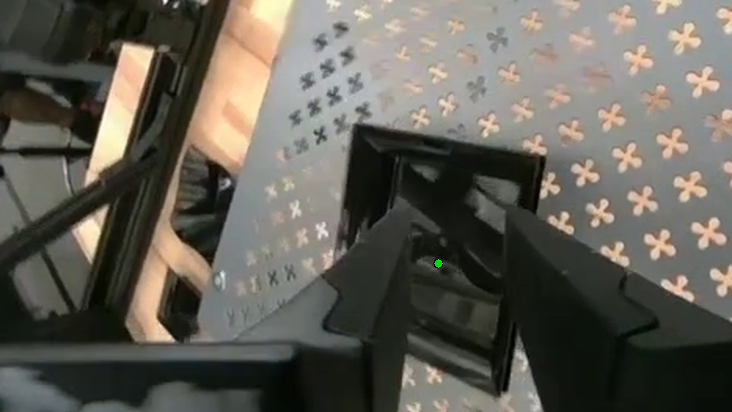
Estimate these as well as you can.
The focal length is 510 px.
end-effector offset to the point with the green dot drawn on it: Left: 0.5 cm, down: 2.2 cm, forward: 2.4 cm
